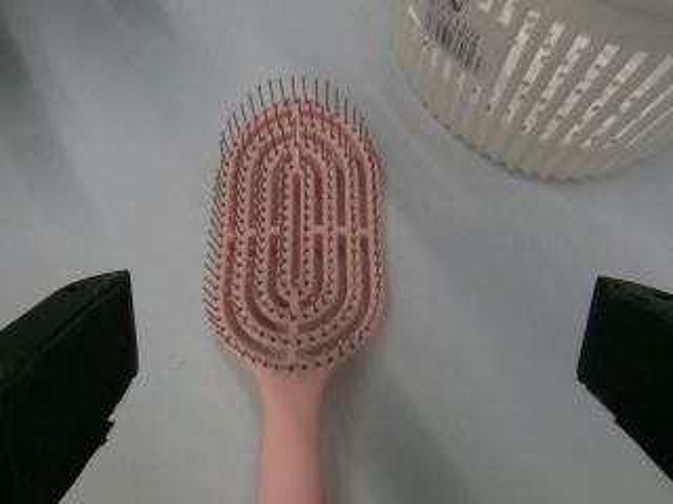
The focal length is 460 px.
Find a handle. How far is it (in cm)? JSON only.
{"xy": [291, 467], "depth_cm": 15.2}
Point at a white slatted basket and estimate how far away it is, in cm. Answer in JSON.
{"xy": [568, 82], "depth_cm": 14.7}
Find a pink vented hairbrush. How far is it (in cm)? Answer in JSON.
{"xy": [297, 288], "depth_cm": 18.1}
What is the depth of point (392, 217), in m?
0.205
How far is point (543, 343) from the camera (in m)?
0.183
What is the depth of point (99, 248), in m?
0.208
